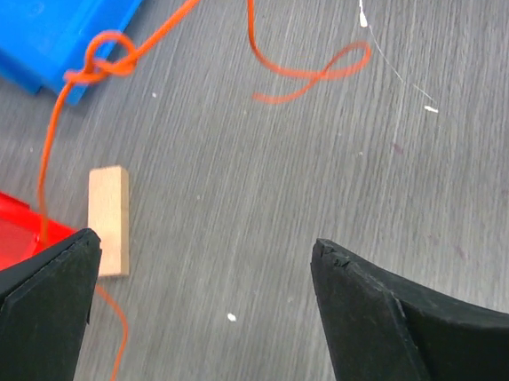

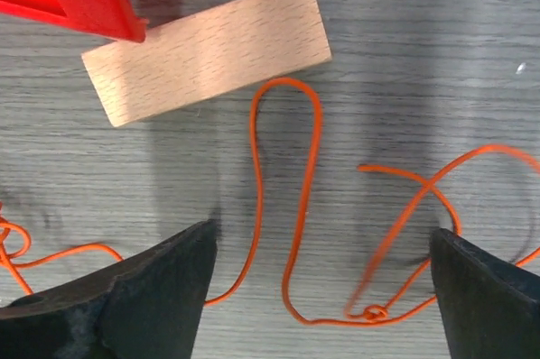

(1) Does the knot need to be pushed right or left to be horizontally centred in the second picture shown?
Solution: left
